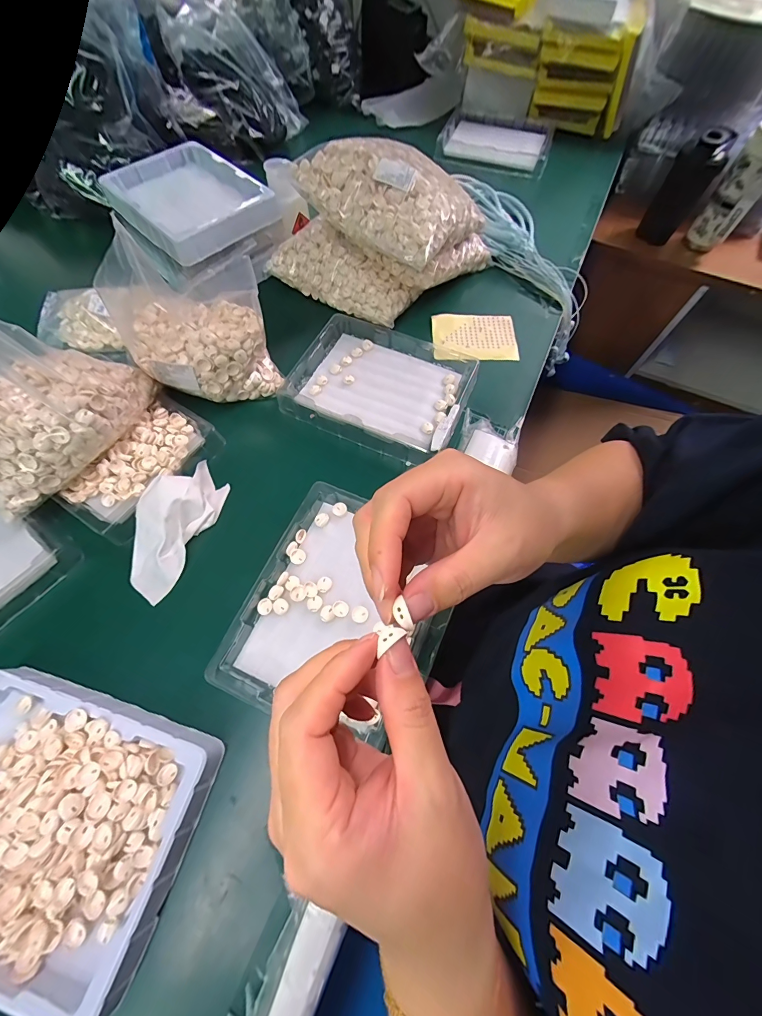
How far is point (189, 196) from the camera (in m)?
0.544
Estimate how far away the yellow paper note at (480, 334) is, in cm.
54.0
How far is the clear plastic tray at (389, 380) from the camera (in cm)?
48.4
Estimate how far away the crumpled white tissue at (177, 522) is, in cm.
39.3
